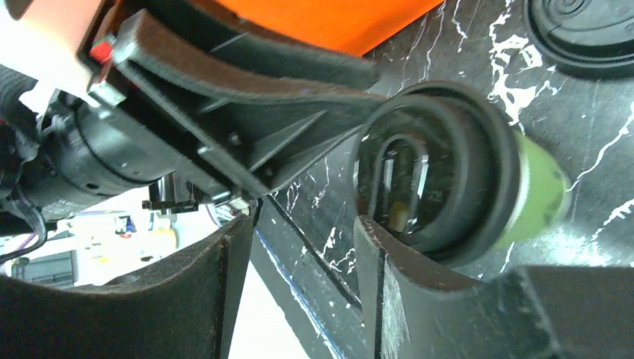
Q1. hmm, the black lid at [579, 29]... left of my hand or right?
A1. right

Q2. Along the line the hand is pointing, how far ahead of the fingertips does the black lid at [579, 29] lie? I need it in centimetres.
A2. 7.9

